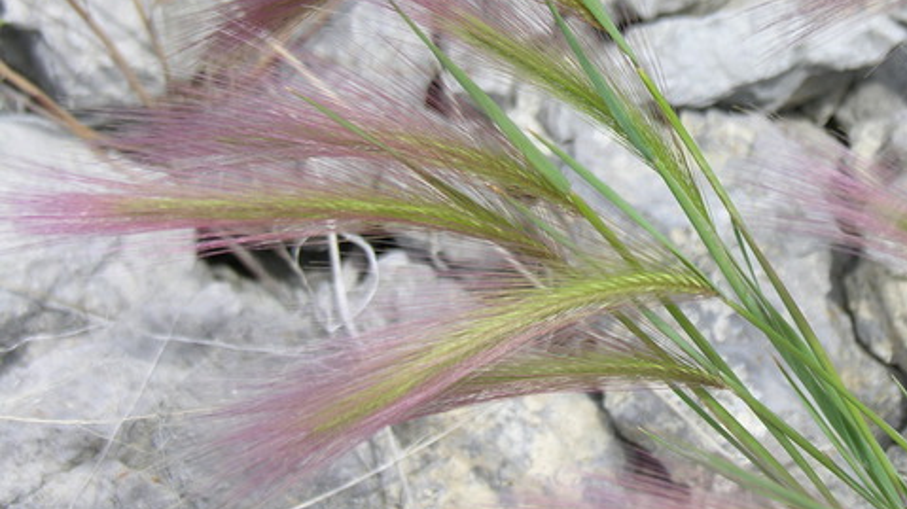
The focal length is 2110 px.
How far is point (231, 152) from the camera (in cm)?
44.7
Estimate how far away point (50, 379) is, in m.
0.55
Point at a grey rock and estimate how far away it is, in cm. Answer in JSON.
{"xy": [764, 48], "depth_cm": 60.5}
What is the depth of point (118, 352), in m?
0.56
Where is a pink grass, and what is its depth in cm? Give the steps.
Location: (442, 369)
Endpoints: (214, 445), (707, 286)
Size in the image = √((707 - 214)² + (445 - 286)²) = 518 px
Physical size ≈ 10.2 cm
Depth = focal length · physical size / size in the image = 2110 · 10.2 / 518 = 41.5 cm
